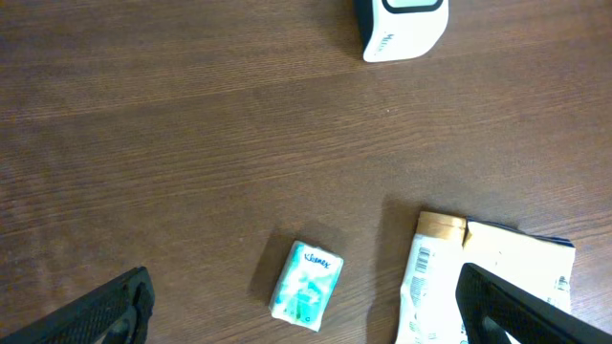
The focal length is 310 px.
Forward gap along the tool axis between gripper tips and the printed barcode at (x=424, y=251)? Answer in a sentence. Looking down the gripper's axis, the fingertips are behind the printed barcode at (x=424, y=251) by 7.6 inches.
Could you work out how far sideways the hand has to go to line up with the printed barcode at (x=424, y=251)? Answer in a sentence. The sideways correction needed to align the end effector with the printed barcode at (x=424, y=251) is 5.0 inches right.
